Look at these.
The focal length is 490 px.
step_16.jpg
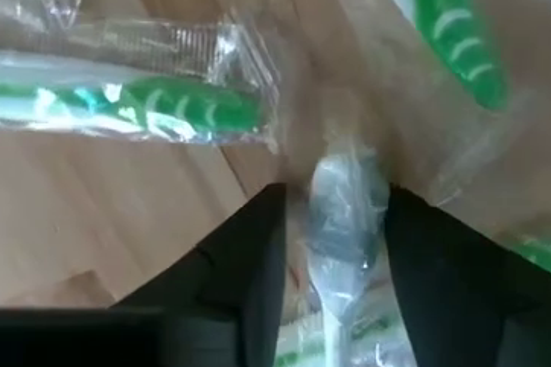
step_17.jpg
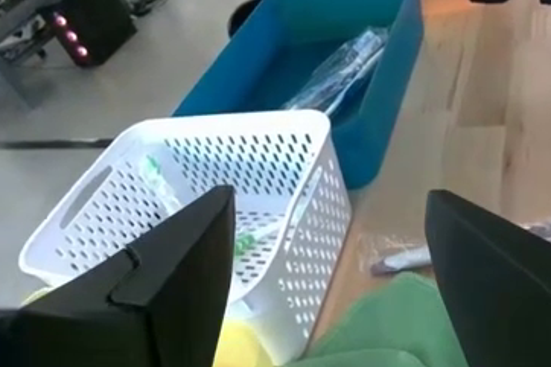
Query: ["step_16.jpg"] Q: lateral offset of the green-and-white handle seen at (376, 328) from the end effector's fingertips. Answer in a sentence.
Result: The side-to-side move that centers the gripper on the green-and-white handle seen at (376, 328) is 0.8 cm right.
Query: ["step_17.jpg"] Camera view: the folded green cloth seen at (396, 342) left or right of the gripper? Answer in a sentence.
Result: Relative to my fingers, the folded green cloth seen at (396, 342) is on my right.
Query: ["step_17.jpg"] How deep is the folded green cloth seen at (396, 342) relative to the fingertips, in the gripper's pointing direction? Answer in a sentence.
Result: The approach depth from the fingertips to the folded green cloth seen at (396, 342) is about 12.0 cm.
